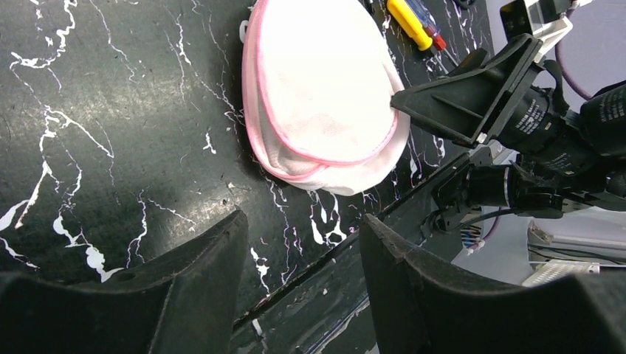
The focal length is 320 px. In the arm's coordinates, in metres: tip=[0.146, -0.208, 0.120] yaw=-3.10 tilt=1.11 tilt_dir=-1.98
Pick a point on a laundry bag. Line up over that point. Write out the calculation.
Laundry bag: pixel (327, 128)
Where the gripper would land: (206, 211)
Error right in the picture ≈ 0.084 m
Error up in the picture ≈ 0.066 m
Picture right, in the arm's axes = (cos(yaw), sin(yaw)) = (cos(-3.10), sin(-3.10)) = (-0.999, -0.042)
Picture up, in the arm's axes = (-sin(yaw), cos(yaw)) = (0.042, -0.999)
Move = error right * picture right + error up * picture up = 0.084 * (-0.999, -0.042) + 0.066 * (0.042, -0.999) = (-0.081, -0.069) m
New position = tip + move = (0.146, -0.208) + (-0.081, -0.069) = (0.065, -0.277) m
Distance to move = sqrt((-0.081)^2 + (-0.069)^2) = 0.106 m
Lined up before the move (within 0.02 m)? 0.106 >= 0.02, so no
